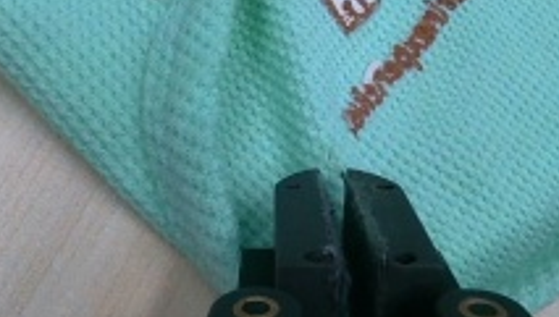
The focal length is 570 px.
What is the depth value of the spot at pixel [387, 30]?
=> approximately 11.8 centimetres
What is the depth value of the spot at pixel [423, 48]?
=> approximately 11.7 centimetres
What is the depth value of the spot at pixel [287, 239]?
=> approximately 7.9 centimetres
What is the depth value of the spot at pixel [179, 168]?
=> approximately 9.3 centimetres
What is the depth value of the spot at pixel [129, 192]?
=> approximately 9.6 centimetres
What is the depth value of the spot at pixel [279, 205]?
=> approximately 8.8 centimetres
